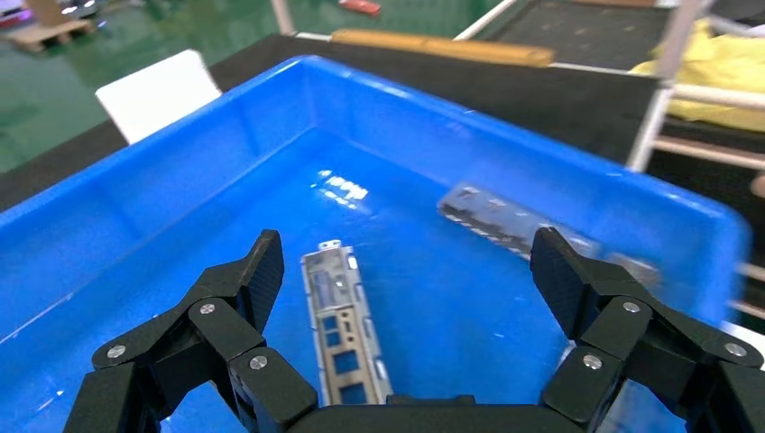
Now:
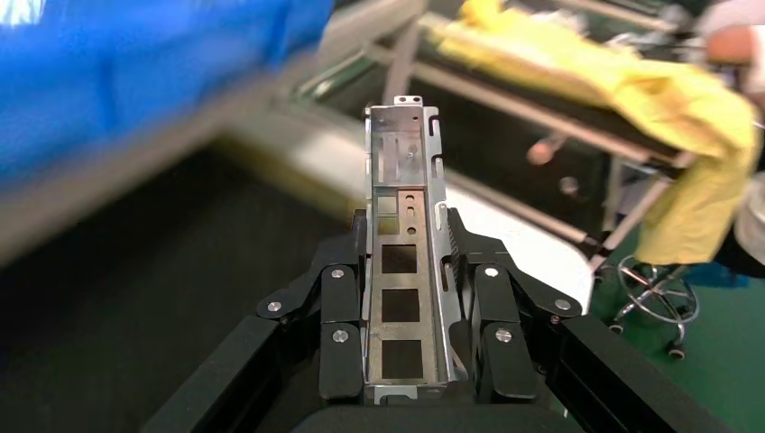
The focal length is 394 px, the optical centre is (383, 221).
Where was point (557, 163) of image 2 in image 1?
out of view
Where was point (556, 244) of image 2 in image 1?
out of view
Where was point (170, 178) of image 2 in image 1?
hidden
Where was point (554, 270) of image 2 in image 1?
out of view
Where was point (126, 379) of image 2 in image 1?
out of view
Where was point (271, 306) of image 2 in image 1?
on the gripper
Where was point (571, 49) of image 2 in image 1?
out of view
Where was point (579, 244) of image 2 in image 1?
out of view
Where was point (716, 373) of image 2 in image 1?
out of view
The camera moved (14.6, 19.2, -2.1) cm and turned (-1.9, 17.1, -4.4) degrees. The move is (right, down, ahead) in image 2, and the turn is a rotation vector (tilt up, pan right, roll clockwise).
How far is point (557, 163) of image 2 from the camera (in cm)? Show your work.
Match in image 1: out of view, so can't triangulate
Depth ≈ 131.6 cm
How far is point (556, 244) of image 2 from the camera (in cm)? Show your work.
Match in image 1: out of view, so can't triangulate
Depth ≈ 54.0 cm
